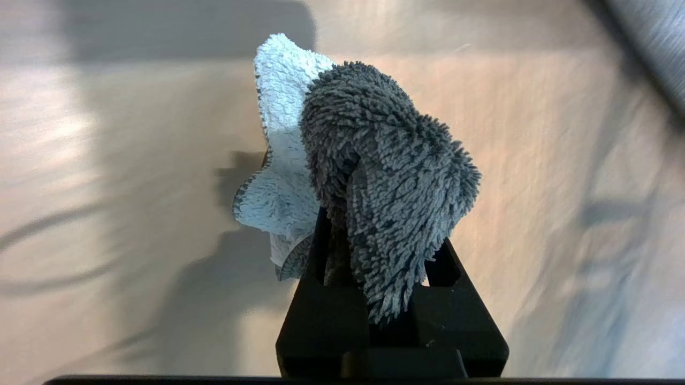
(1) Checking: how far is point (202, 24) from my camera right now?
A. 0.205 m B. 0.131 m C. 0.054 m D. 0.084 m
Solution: A.
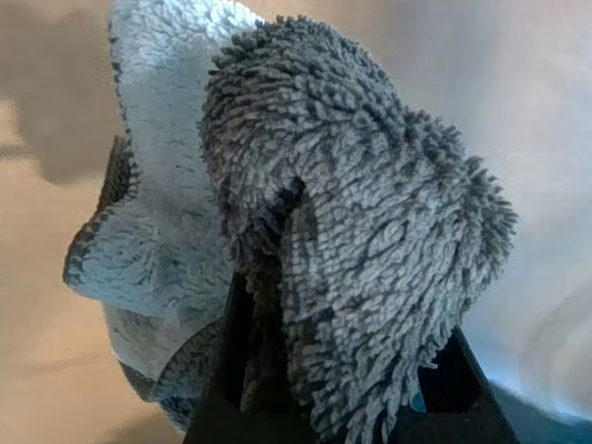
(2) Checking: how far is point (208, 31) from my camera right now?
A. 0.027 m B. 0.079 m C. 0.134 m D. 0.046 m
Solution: C.
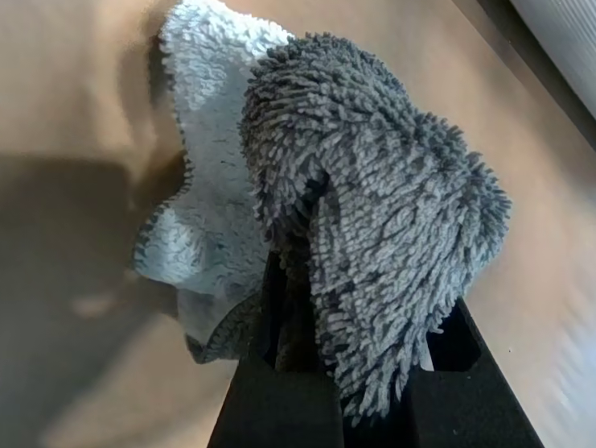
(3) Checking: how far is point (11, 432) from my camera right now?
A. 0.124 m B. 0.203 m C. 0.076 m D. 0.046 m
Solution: B.
